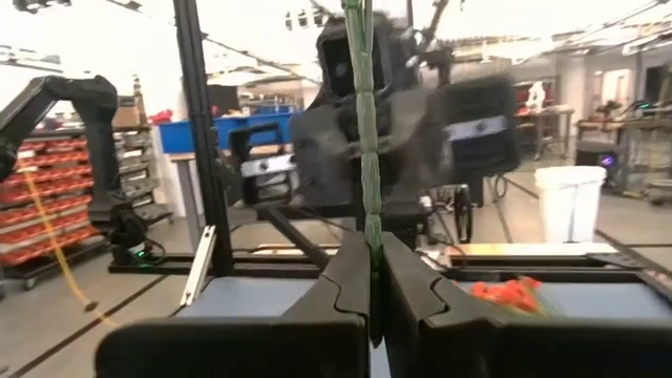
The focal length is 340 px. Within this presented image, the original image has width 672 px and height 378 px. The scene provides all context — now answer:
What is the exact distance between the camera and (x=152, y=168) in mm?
4096

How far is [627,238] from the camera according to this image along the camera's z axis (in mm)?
2712

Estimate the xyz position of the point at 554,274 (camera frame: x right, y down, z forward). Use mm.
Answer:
(357, 140, 560)

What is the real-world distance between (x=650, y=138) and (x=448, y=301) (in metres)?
5.370

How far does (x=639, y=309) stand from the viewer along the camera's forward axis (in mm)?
463

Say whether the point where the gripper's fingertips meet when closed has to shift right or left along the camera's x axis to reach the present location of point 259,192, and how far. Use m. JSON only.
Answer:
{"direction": "left", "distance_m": 0.065}

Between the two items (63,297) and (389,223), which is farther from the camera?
(63,297)

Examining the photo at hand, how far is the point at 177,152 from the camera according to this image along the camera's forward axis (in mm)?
2270

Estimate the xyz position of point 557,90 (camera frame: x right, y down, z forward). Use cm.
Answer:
(279.3, -128.6, 433.2)

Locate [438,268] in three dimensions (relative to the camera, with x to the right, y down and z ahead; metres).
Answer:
(0.175, 0.139, 0.605)

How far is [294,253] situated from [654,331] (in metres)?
0.732

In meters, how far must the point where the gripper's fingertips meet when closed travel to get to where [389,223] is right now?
0.493

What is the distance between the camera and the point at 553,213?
2.688m

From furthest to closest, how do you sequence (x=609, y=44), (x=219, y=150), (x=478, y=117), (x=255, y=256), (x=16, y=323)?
(x=609, y=44) → (x=16, y=323) → (x=255, y=256) → (x=219, y=150) → (x=478, y=117)

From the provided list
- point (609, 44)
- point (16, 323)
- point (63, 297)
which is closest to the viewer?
point (16, 323)

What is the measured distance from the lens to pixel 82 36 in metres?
3.598

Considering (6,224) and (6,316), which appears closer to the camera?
(6,316)

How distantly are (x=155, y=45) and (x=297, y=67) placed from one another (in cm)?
162.4

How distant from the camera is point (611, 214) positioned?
10.814 feet

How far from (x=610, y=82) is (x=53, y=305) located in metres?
6.051

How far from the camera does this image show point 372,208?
0.328 feet

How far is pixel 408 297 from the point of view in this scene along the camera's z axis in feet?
0.218

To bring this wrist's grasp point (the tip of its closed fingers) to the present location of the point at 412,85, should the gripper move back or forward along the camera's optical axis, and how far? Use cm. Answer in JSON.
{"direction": "forward", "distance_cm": 12.2}

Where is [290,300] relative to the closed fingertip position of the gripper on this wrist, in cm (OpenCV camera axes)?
(-9.5, 16.7, 46.2)

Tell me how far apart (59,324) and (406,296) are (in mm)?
2937

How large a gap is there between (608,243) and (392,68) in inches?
128.45

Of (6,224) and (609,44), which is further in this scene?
(609,44)
